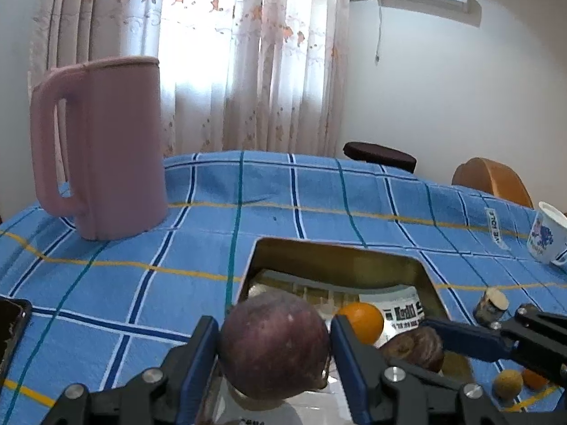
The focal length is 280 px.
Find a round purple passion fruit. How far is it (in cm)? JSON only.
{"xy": [272, 337], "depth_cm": 9.7}
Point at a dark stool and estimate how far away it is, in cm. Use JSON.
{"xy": [355, 150], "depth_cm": 195.1}
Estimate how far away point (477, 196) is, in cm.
41.7
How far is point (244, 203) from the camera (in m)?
0.383
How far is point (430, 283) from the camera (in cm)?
19.7
